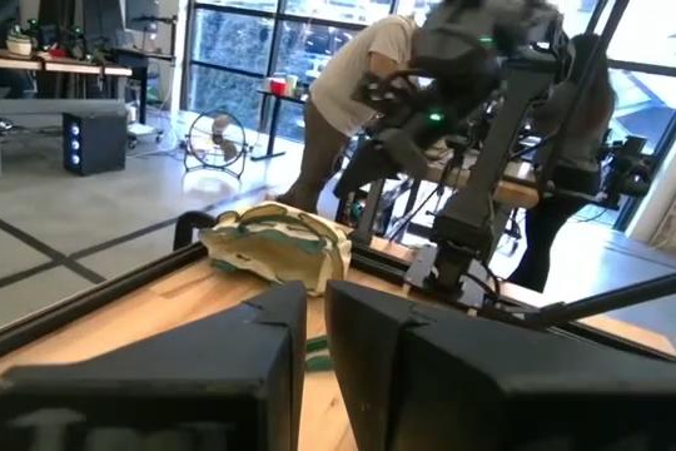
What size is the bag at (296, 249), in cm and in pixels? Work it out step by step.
Actual size ≈ 21.1 cm
Edge pixels: (215, 225), (348, 264)
Apparent size = √((348 − 215)² + (264 − 225)²) = 139 px
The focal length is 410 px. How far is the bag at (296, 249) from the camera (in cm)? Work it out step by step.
Depth = focal length × actual size ÷ apparent size = 410 × 21.1 ÷ 139 = 62.2 cm
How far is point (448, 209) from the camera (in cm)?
64.0
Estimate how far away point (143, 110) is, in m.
4.31
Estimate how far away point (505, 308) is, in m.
0.65
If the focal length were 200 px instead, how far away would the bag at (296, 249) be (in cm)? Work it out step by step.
Depth = focal length × actual size ÷ apparent size = 200 × 21.1 ÷ 139 = 30.4 cm
